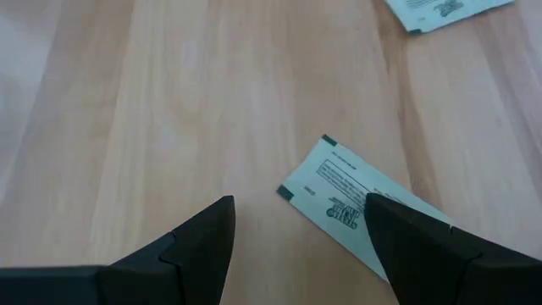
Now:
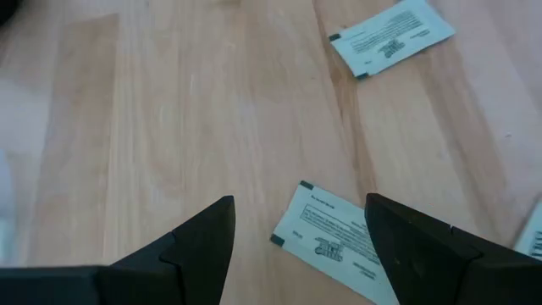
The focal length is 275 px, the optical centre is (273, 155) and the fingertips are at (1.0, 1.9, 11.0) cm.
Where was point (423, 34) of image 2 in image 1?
out of view
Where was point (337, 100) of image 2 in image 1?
[384, 54]
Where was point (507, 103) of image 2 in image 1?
out of view
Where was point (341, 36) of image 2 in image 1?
out of view
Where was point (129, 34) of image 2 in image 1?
out of view
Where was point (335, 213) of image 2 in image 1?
[356, 175]
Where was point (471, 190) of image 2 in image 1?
[530, 158]
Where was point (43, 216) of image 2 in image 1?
[32, 152]
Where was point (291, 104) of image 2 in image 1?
[331, 54]
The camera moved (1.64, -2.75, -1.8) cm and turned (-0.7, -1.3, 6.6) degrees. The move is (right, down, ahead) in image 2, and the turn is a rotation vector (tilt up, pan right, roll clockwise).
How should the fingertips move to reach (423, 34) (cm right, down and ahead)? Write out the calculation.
Match in image 1: out of view, so can't triangulate
Depth by eye ≈ 15.5 cm
Right of the camera ≈ 8.6 cm
Down from the camera ≈ -6.9 cm
From the fingertips = (right, down, depth) - fingertips = (8.6, -6.9, 15.5) - (1.0, 1.9, 11.0) = (7.6, -8.8, 4.5) cm
Between the fingers? no
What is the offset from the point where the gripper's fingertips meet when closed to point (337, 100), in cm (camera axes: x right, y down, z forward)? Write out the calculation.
Match in image 1: (384, 54)
Lens distortion: small
Corrected for the turn = (384, 54) rotated by (0.7, 1.3, -6.6) degrees = (379, 37)
Disparity in y = 37 - 100 = -63 px
Pixels from centre = 37 - 155 = -118 px
Depth = (focal length * move down - pixels from centre * move ahead) / disparity = (275 * (-2.75) - (-118) * (-1.8)) / (-63) = (-756.25 - 212.4) / (-63) = -968.65 / (-63) = 15.4 cm
Right of the camera = (x - centre x) * depth / focal length = (337 - 273) * 15.4 / 275 = 3.6 cm
Down from the camera = (y - centre y) * depth / focal length = (100 - 155) * 15.4 / 275 = -3.1 cm
From the fingertips = (right, down, depth) - fingertips = (3.6, -3.1, 15.4) - (1.0, 1.9, 11.0) = (2.6, -5.0, 4.4) cm
Between the fingers? no
